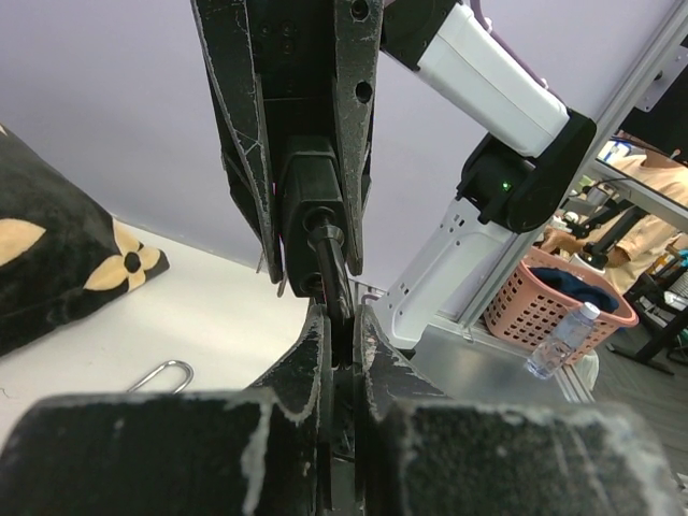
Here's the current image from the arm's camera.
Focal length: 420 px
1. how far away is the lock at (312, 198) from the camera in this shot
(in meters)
Estimated at 0.156 meters.
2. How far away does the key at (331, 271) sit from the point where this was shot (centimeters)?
Estimated at 14.3 centimeters.
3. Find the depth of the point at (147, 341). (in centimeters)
56.0 centimeters, roughly.
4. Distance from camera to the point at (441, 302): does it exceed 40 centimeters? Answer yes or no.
Yes.
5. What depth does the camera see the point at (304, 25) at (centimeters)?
17.5 centimeters or so.
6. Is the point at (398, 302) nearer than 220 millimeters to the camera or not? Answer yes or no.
No.
